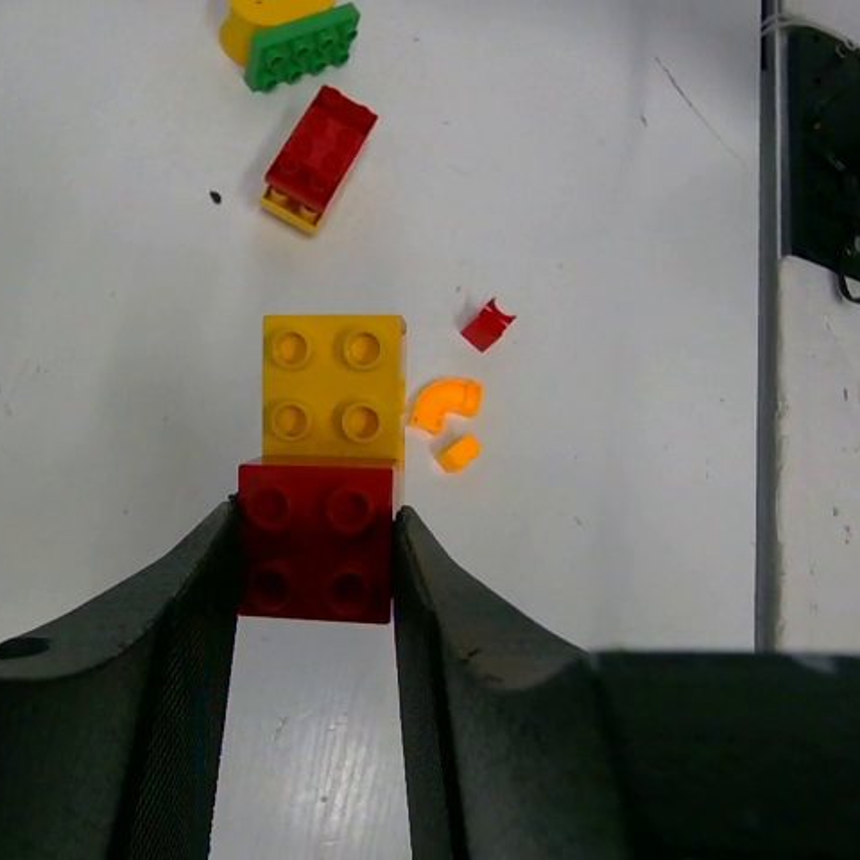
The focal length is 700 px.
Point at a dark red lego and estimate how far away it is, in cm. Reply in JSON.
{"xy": [309, 169], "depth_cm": 32.8}
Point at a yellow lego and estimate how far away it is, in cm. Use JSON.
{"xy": [334, 368], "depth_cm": 15.4}
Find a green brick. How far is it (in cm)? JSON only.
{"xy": [298, 49], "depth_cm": 36.0}
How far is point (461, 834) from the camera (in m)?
0.071
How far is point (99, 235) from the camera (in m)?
0.331
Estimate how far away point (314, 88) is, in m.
0.387
